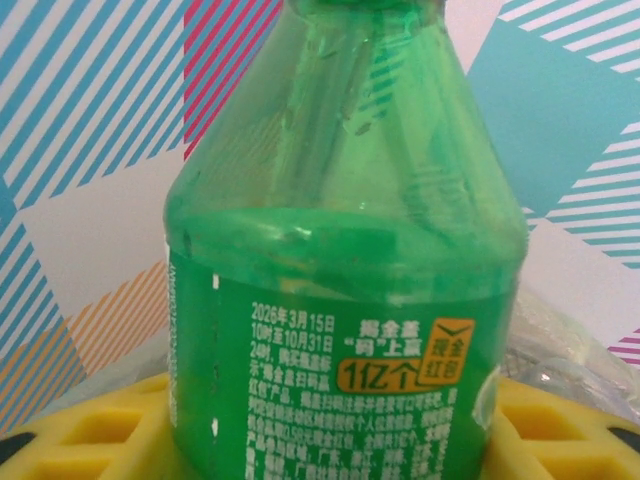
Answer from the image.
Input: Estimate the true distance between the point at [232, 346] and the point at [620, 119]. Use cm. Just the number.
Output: 24.1
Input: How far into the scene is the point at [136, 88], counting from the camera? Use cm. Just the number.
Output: 17.3
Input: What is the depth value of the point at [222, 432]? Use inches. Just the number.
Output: 2.2
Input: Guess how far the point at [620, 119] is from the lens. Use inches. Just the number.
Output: 8.0
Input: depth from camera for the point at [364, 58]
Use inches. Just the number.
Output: 2.3
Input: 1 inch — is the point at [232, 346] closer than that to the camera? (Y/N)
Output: N.
